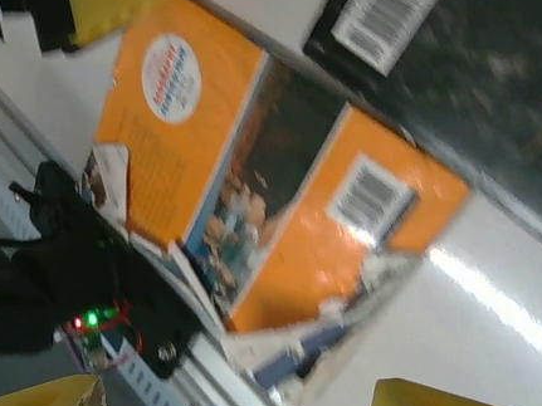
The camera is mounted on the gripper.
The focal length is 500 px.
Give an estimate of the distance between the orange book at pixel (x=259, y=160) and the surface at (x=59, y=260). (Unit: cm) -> Around 16.5 cm.
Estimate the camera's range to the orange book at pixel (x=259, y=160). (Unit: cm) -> Around 26.3 cm.
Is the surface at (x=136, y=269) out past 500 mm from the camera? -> Nope.
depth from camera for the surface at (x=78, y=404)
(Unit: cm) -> Around 7.6 cm.
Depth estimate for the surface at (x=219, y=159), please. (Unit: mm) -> Around 279 mm.
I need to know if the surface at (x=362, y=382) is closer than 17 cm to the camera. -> Nope.
